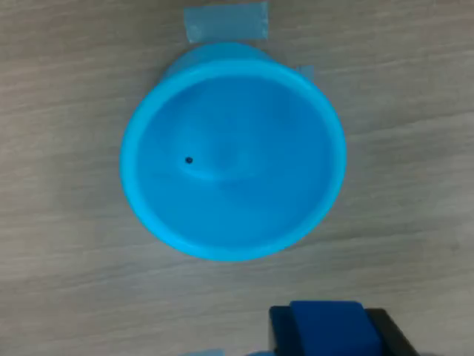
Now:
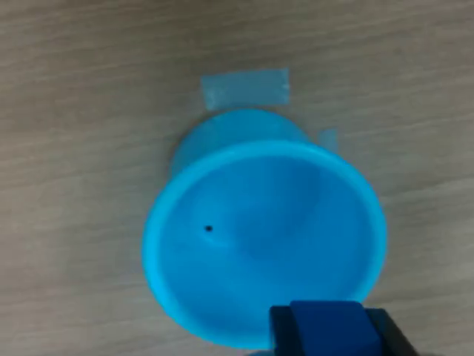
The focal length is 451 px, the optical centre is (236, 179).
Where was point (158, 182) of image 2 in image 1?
hidden
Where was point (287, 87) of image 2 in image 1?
[266, 21]
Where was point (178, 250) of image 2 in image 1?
[159, 173]
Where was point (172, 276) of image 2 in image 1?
[151, 192]
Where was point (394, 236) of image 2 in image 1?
[365, 174]
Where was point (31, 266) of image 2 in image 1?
[24, 191]
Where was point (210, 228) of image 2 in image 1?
[190, 160]
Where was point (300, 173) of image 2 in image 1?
[276, 107]
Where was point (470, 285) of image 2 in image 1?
[437, 223]
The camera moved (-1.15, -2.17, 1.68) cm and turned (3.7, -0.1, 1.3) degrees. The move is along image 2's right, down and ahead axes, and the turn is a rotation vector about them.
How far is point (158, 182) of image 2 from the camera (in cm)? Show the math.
Match in image 1: hidden, so can't triangulate
Estimated depth ≈ 24.8 cm
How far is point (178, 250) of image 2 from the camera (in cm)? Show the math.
Match in image 1: (159, 173)
Lens distortion: small
Without the rotation = (159, 173) rotated by (-3.7, 0.1, -1.3) degrees = (160, 204)
Disparity in y = 204 - 250 = -46 px
Pixels from centre = 204 - 179 = 25 px
Depth = (focal length · move down - pixels from centre · move ahead) / disparity = (451 · (-2.17) - 25 · 1.68) / (-46) = (-978.67 - 42) / (-46) = -1020.67 / (-46) = 22.2 cm
